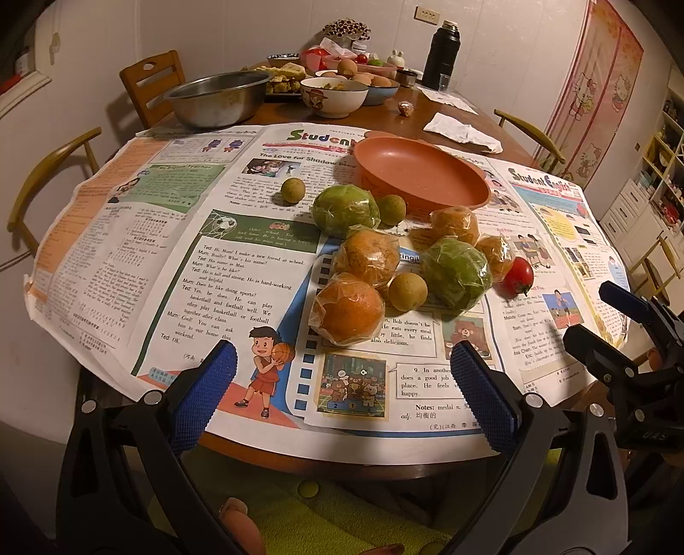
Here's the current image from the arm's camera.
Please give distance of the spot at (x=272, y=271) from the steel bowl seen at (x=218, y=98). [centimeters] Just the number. 28.8
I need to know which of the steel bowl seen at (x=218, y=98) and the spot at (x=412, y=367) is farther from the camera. steel bowl seen at (x=218, y=98)
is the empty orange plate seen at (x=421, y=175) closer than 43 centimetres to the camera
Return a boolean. True
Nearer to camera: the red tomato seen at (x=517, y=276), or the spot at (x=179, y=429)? spot at (x=179, y=429)
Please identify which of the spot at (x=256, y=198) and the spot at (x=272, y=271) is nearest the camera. spot at (x=272, y=271)
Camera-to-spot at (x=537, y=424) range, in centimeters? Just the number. 5.0
